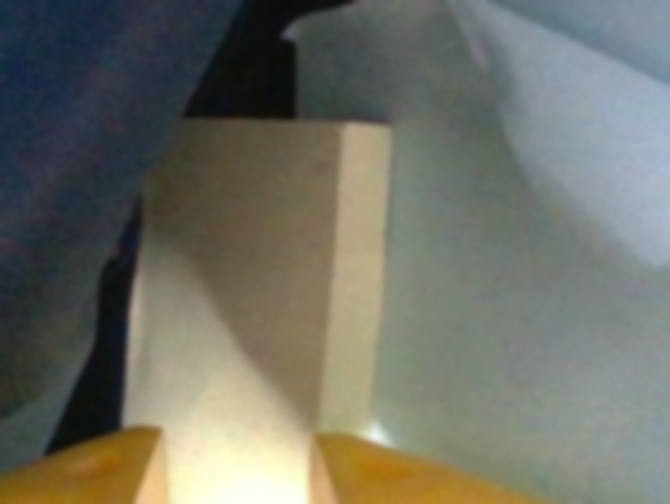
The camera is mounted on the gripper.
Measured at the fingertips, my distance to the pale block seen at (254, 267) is 2.9 cm.
